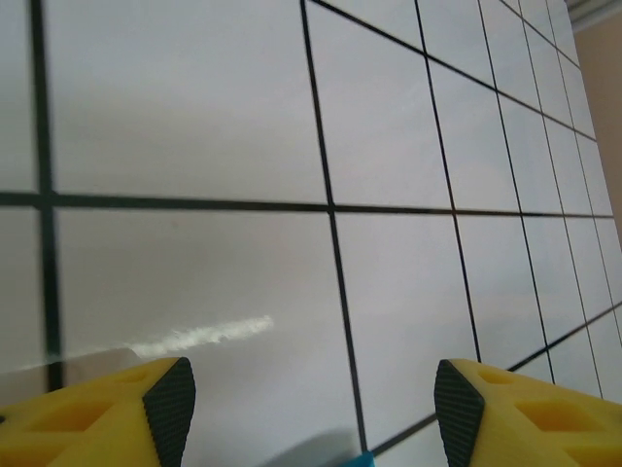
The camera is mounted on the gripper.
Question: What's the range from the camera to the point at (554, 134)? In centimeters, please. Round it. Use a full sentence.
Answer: In this image, the depth of the point at (554, 134) is roughly 38 centimetres.

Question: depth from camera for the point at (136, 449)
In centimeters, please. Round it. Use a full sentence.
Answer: Looking through the camera, the point at (136, 449) is about 7 centimetres away.

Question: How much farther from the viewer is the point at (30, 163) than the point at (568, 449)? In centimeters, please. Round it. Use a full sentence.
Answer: Depth-wise, the point at (30, 163) exceeds the point at (568, 449) by 4 centimetres.

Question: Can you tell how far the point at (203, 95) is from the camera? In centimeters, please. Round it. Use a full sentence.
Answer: The estimated depth of the point at (203, 95) from the camera is 13 centimetres.

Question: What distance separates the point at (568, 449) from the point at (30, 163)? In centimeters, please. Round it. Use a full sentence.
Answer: The point at (568, 449) and the point at (30, 163) are 13 centimetres apart.

